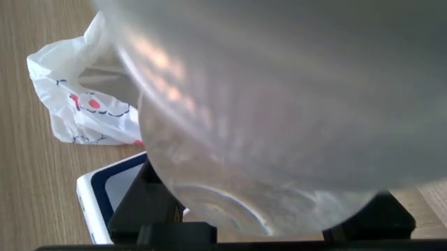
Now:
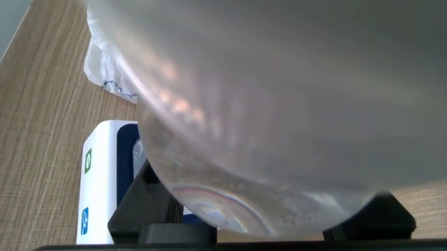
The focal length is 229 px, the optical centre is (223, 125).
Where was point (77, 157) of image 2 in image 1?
[76, 202]
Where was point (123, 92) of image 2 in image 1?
[90, 140]
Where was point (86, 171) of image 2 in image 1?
[84, 210]
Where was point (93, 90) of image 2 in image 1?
[68, 147]
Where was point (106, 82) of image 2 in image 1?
[74, 138]
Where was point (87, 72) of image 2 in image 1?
[57, 135]
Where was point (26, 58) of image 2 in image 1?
[9, 144]
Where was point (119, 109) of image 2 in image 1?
[92, 154]
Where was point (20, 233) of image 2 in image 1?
out of view
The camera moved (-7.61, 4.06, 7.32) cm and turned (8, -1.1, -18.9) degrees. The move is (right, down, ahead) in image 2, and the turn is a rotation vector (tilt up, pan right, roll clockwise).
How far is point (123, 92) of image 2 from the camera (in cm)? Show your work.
Same point in image 1: (90, 140)
Lens distortion: small
Without the rotation = (90, 140) rotated by (-8, 1.1, 18.9) degrees = (92, 128)
Parallax in y = 128 - 92 = 36 px
Pixels from centre = 128 - 125 = 3 px
Depth = (focal length * move down - pixels from centre * move ahead) / parallax = (229 * 4.06 - 3 * 7.32) / 36 = (929.74 - 21.96) / 36 = 907.78 / 36 = 25.2 cm
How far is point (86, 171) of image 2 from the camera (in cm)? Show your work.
Same point in image 1: (84, 210)
Lens distortion: small
Without the rotation = (84, 210) rotated by (-8, 1.1, 18.9) degrees = (57, 194)
Parallax in x = 57 - 86 = -29 px
Pixels from centre = 57 - 223 = -166 px
Depth = (focal length * move right - pixels from centre * move ahead) / parallax = (229 * (-7.61) - (-166) * 7.32) / (-29) = (-1742.69 - (-1215.12)) / (-29) = -527.57 / (-29) = 18.2 cm
